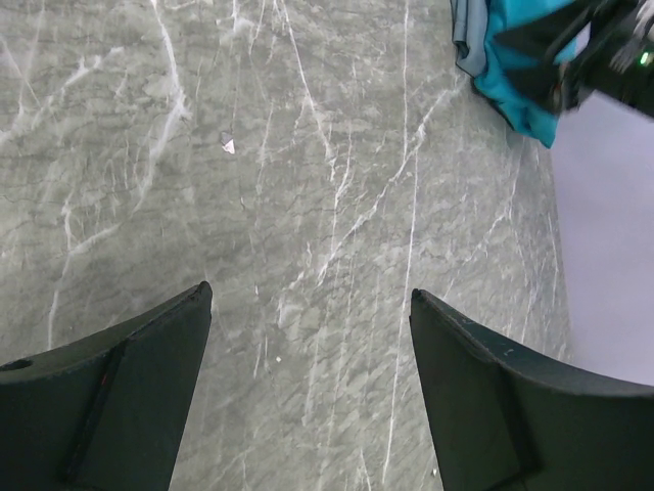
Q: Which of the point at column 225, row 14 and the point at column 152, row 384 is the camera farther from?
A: the point at column 225, row 14
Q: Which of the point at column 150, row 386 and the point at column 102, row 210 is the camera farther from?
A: the point at column 102, row 210
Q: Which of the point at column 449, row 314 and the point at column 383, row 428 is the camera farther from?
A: the point at column 383, row 428
